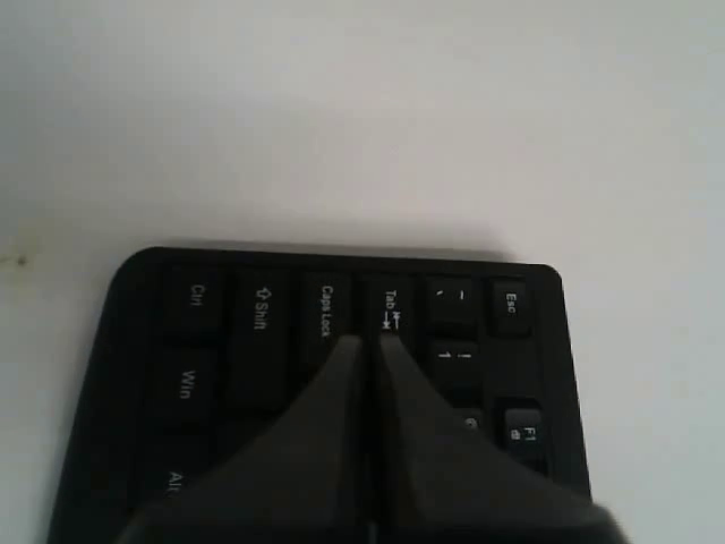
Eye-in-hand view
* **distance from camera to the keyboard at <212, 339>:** 16 cm.
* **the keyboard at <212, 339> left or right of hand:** Left.
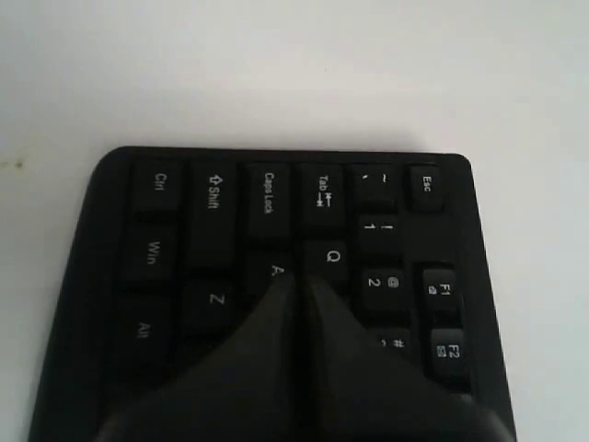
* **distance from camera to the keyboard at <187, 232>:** 15 cm.
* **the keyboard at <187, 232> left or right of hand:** Left.
